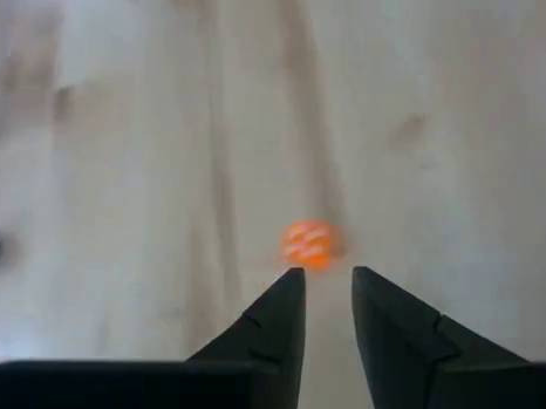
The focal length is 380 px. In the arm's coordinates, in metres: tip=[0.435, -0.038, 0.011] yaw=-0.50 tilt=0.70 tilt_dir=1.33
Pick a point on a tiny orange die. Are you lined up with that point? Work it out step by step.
Tiny orange die: at (309, 244)
Where the gripper would land if it went straight down: (340, 292)
Gap right in the picture ≈ -0.010 m
Gap up in the picture ≈ 0.017 m
Picture right, in the arm's axes = (cos(yaw), sin(yaw)) = (cos(-0.50), sin(-0.50)) = (0.878, -0.479)
Picture up, in the arm's axes = (-sin(yaw), cos(yaw)) = (0.479, 0.878)
Move = gap right · picture right + gap up · picture up = -0.010 · (0.878, -0.479) + 0.017 · (0.479, 0.878) = (-0.001, 0.020) m
Goal = tip + move = (0.435, -0.038) + (-0.001, 0.020) = (0.434, -0.018) m
Distance to move = √((-0.001)² + 0.020²) = 0.02002 m
Lined up (within 0.02 m)? 0.02002 ≥ 0.02, so no
